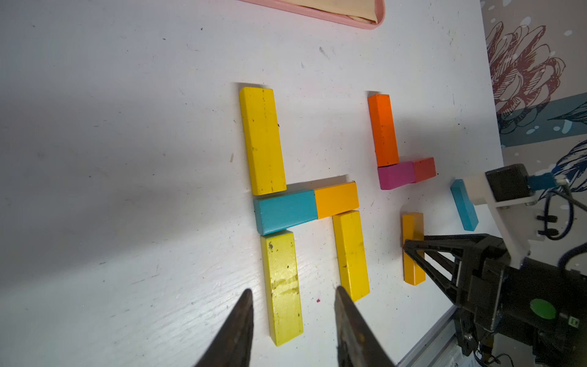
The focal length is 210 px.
Please give the horizontal and the vertical move that line up the jaws with the pink tray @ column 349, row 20. 2.8 inches to the right; 5.4 inches up.
How far forward, along the gripper's axis, is the yellow block @ column 257, row 101 from the tips of the jaws? 5.2 inches.
How far does the camera sit from the teal block @ column 282, row 212? 7.4 inches.
Check the distance from my fingertips to the long yellow plank @ column 347, row 220. 5.8 inches.
